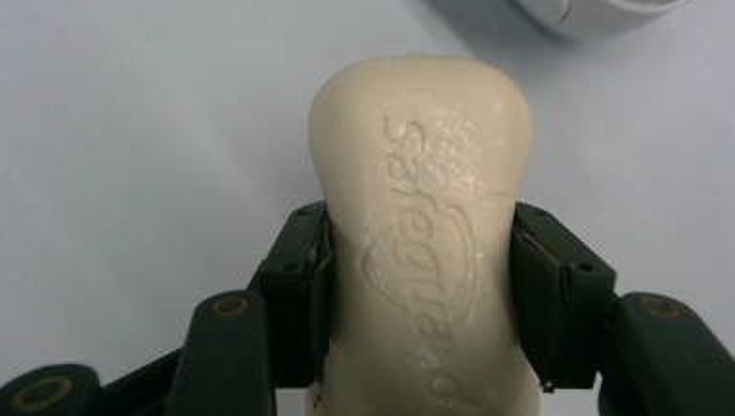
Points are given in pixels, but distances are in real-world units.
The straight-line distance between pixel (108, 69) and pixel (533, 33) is 7.4 inches.
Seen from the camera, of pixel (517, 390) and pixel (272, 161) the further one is pixel (272, 161).
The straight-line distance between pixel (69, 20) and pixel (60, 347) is 5.3 inches.
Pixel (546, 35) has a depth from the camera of 7.5 inches.
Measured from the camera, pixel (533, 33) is 7.5 inches away.
